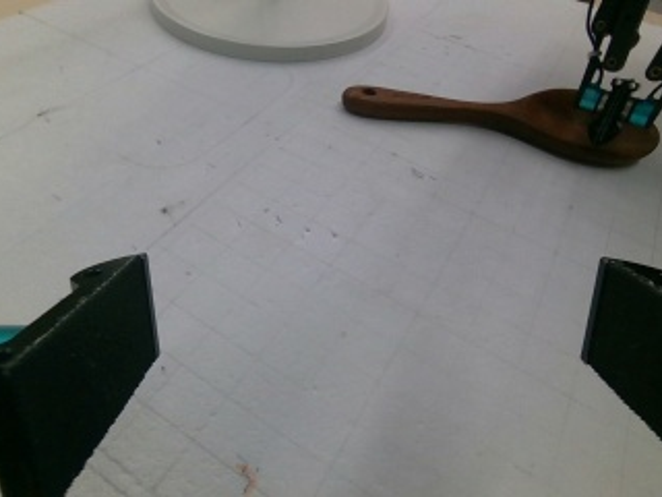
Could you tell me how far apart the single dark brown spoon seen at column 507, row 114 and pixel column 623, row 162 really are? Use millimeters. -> around 84 millimeters
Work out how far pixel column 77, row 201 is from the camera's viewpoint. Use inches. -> around 9.0 inches
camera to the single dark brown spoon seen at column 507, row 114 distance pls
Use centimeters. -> around 31.0 centimeters
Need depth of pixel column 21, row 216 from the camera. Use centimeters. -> around 21.8 centimeters
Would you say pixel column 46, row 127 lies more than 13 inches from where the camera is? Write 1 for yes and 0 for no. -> 0
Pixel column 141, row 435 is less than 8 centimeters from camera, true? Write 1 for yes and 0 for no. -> 0
